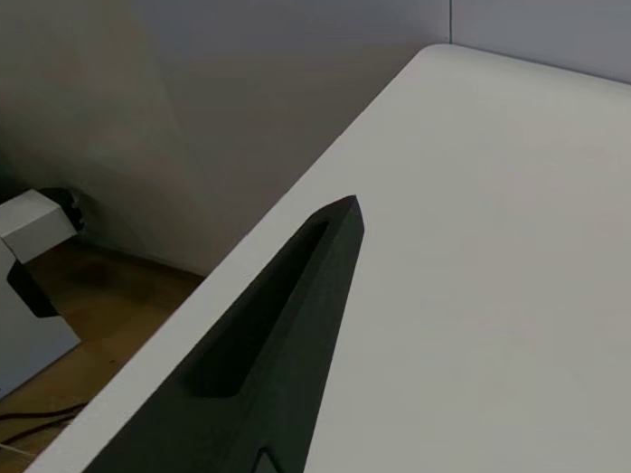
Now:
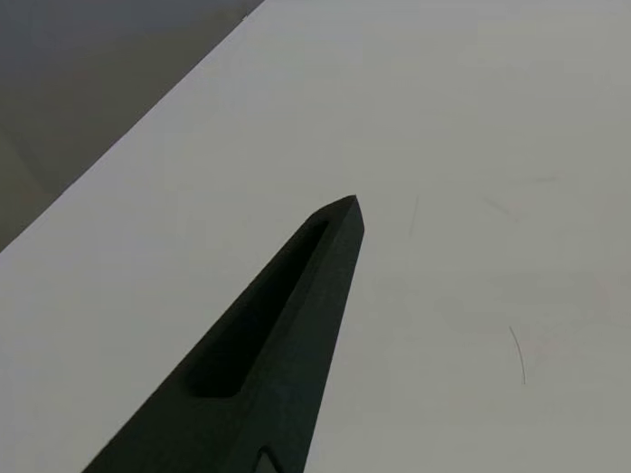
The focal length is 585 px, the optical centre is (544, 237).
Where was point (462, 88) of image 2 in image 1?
[572, 214]
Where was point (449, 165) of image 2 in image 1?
[545, 305]
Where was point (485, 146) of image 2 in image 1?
[580, 291]
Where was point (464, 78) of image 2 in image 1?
[575, 202]
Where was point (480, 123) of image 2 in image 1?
[580, 262]
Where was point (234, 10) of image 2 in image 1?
[387, 52]
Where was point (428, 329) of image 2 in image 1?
out of view
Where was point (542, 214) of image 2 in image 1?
[614, 385]
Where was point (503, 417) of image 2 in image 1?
out of view
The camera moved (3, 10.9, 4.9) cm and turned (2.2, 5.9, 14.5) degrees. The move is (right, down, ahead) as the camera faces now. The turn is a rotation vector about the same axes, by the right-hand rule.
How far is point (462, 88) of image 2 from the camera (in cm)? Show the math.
Match in image 1: (572, 214)
Lens distortion: small
Without the rotation = (572, 214) rotated by (-2.2, -5.9, -14.5) degrees = (509, 238)
Shift in y = 238 − 88 = 150 px
Pixels from centre = 238 − 237 = 1 px
Depth = (focal length × move down − pixels from centre × move ahead) / shift = (585 × 10.9 − 1 × 4.9) / 150 = (6376.5 − 4.9) / 150 = 6371.6 / 150 = 42.5 cm
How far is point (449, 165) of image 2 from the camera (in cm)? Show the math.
Match in image 1: (545, 305)
Lens distortion: small
Without the rotation = (545, 305) rotated by (-2.2, -5.9, -14.5) degrees = (505, 333)
Shift in y = 333 − 165 = 168 px
Pixels from centre = 333 − 237 = 96 px
Depth = (focal length × move down − pixels from centre × move ahead) / shift = (585 × 10.9 − 96 × 4.9) / 168 = (6376.5 − 470.4) / 168 = 5906.1 / 168 = 35.2 cm
